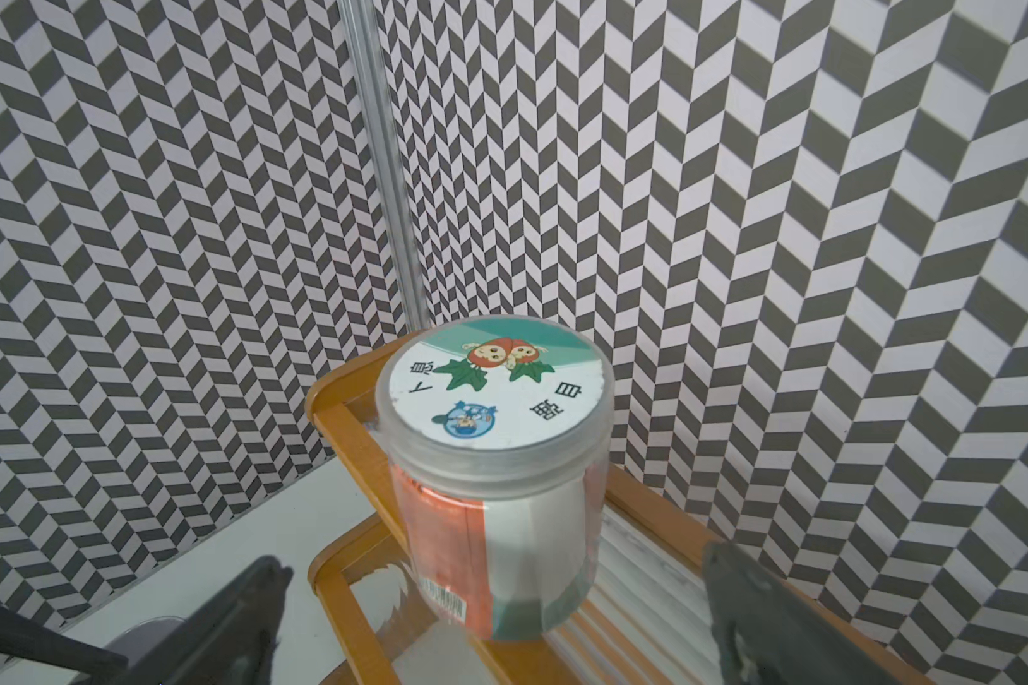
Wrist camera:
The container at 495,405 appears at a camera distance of 13.7 cm.
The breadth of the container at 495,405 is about 7.0 cm.
